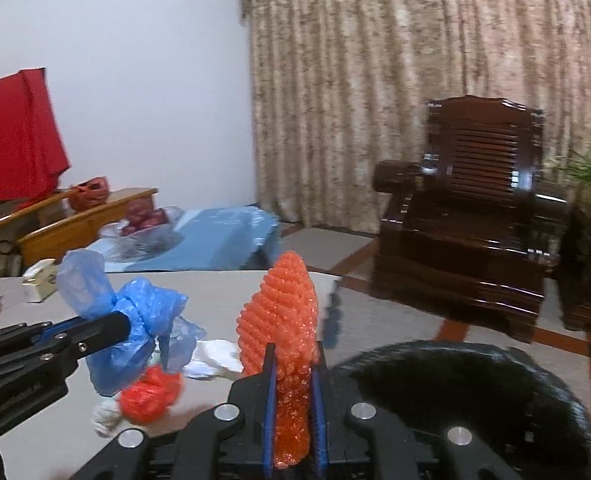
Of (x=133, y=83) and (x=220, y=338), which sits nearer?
(x=220, y=338)

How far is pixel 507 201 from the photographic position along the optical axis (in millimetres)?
1388

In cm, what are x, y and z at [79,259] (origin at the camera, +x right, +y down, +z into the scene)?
(-12.8, 0.8, 15.5)

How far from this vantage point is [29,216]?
1.15 metres

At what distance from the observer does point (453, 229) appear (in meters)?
1.25

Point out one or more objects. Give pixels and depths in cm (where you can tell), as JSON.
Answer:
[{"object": "upright orange foam-net sleeve", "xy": [283, 327]}, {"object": "black-lined round trash bin", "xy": [472, 413], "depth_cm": 30.4}]

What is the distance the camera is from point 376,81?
6.378 feet

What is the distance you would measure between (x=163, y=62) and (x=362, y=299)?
205.2cm

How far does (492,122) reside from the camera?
55.56 inches

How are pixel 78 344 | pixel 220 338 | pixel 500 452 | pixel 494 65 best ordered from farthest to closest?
pixel 494 65 > pixel 220 338 > pixel 500 452 > pixel 78 344

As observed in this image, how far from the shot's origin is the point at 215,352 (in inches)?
15.14

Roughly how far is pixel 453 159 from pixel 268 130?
1.59 meters

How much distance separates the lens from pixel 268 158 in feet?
8.81

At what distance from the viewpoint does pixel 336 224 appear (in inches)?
97.52

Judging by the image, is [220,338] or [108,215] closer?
[220,338]

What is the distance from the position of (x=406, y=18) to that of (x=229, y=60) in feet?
4.83

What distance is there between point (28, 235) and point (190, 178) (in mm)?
1319

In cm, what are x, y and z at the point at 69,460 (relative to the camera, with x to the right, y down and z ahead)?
(-25.5, 23.8, 21.4)
